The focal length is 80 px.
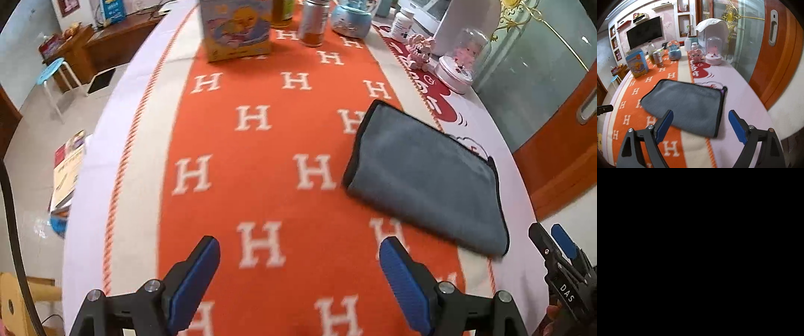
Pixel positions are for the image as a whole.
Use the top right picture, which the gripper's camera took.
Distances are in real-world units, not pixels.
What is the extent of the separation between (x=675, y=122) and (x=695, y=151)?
0.338 feet

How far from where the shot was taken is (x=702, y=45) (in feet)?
1.791

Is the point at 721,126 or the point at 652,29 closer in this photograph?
the point at 721,126

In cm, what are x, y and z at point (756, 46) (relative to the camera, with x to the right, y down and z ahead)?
(36.5, -27.9, 36.4)

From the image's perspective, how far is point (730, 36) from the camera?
44.4 centimetres

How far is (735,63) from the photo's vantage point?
0.678 metres

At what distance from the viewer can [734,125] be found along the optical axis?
0.301 feet

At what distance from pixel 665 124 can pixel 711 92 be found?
0.763 feet

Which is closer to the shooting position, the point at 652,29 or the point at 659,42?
the point at 652,29

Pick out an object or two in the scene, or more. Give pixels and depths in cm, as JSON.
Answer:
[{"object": "desk", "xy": [746, 103], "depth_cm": 26.9}, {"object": "pink toy", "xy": [696, 54], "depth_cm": 46.2}, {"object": "grey towel", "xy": [686, 106], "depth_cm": 25.6}]

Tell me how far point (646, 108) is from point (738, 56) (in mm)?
750

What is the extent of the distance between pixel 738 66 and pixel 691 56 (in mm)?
430

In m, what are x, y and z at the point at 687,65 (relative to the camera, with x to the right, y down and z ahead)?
(-0.083, -0.143, 0.471)

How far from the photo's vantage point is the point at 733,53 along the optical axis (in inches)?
24.66

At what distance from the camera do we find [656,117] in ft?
0.767

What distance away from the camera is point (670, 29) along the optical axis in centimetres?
148.9

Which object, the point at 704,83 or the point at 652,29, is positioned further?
the point at 652,29

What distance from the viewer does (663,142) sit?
0.176 meters
